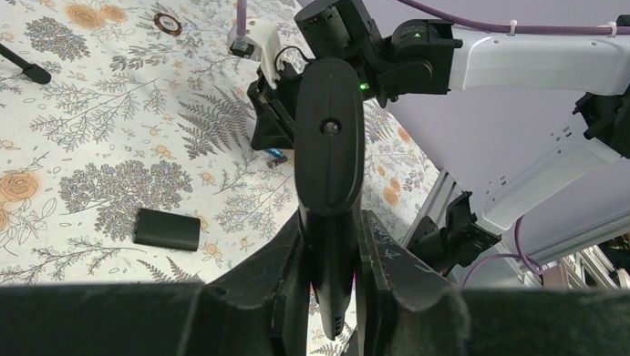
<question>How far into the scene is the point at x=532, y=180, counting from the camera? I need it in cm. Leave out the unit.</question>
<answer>48.0</answer>
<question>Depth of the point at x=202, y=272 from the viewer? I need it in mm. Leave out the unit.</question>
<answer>424</answer>
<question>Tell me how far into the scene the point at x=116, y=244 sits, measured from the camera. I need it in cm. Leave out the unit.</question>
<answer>38.6</answer>
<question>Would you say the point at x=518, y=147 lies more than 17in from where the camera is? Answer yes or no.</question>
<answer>yes</answer>
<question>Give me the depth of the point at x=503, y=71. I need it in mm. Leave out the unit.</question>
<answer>389</answer>
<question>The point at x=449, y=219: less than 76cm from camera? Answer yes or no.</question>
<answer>yes</answer>
